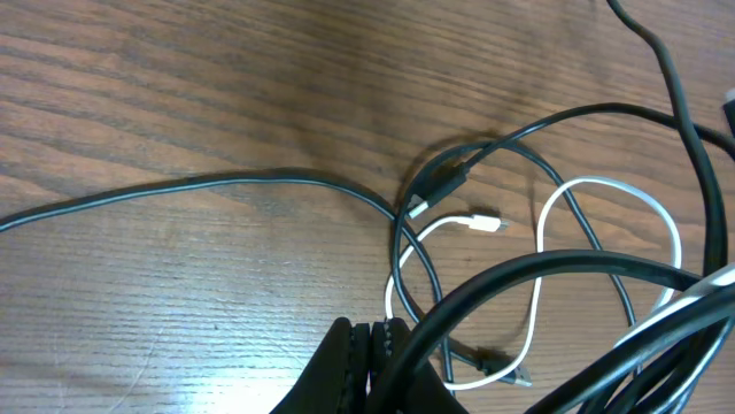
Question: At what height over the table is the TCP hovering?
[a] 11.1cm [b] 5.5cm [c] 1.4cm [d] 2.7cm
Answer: a

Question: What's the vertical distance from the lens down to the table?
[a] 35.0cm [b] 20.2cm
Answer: b

